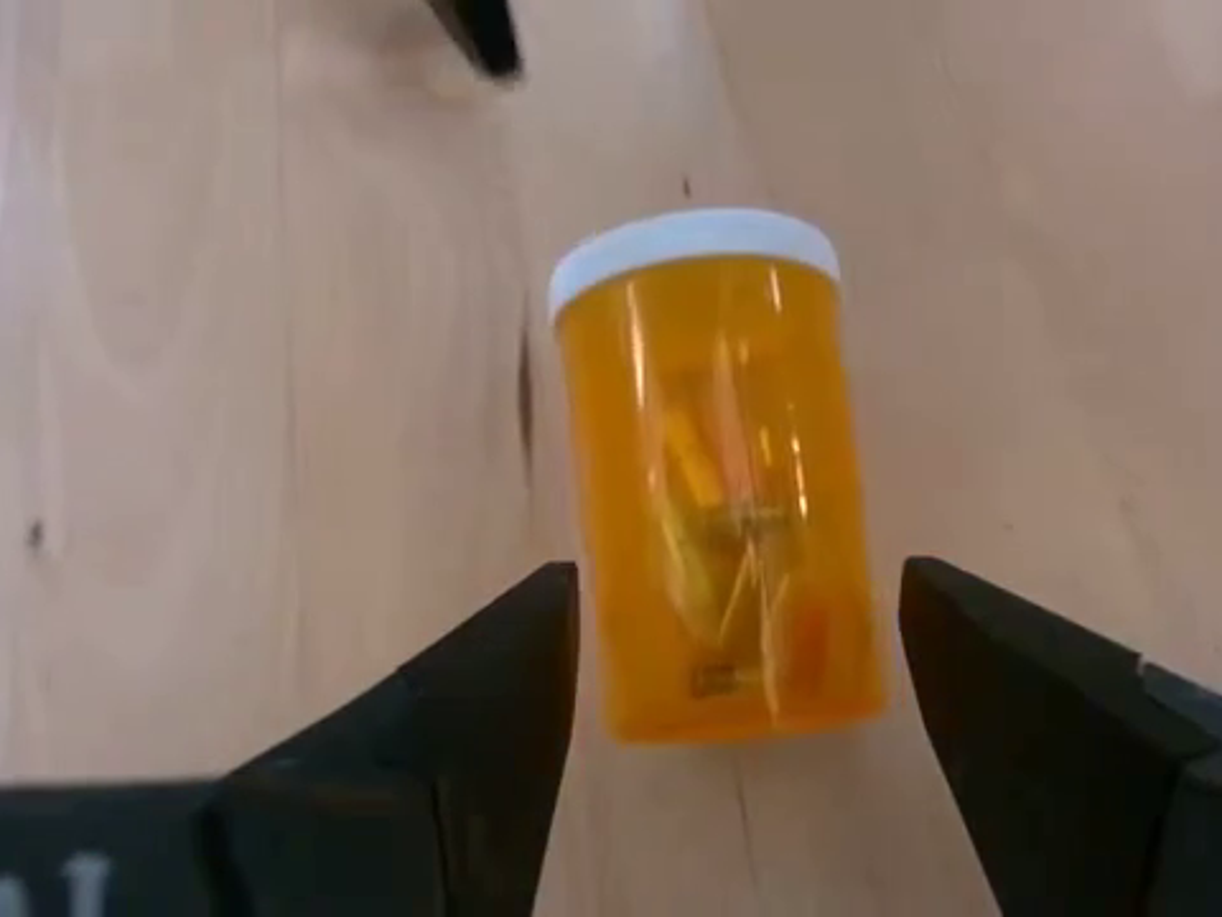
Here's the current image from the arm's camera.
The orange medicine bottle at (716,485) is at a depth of 9.4 cm.
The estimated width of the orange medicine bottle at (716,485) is 3.4 cm.
